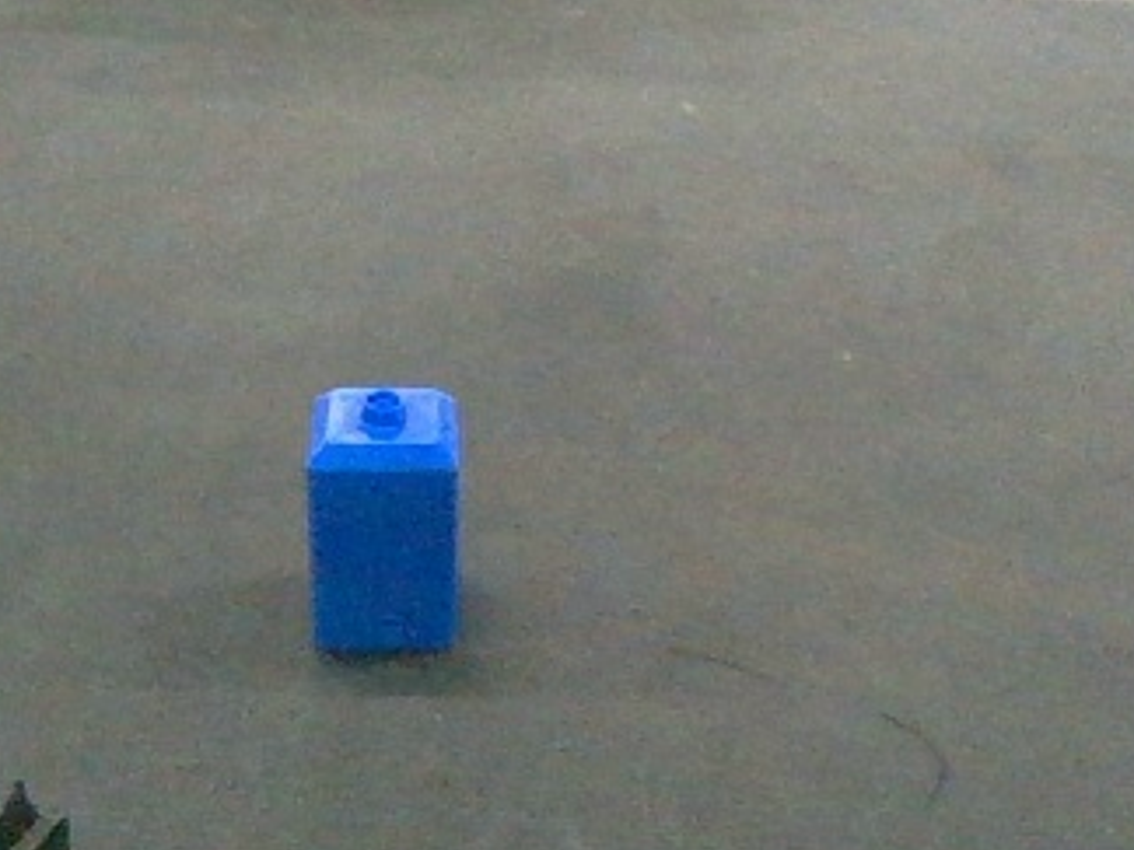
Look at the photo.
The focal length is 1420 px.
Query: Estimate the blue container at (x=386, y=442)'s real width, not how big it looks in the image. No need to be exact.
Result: Roughly 4 cm.
